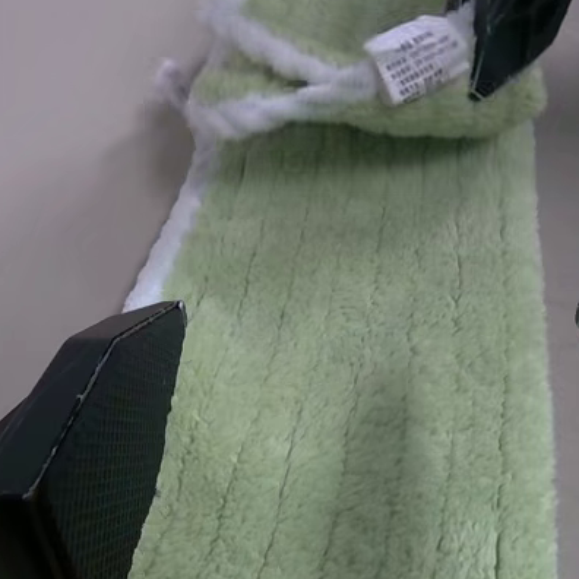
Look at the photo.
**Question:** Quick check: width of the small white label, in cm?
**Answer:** 2.0

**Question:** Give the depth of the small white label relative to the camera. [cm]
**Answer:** 16.2

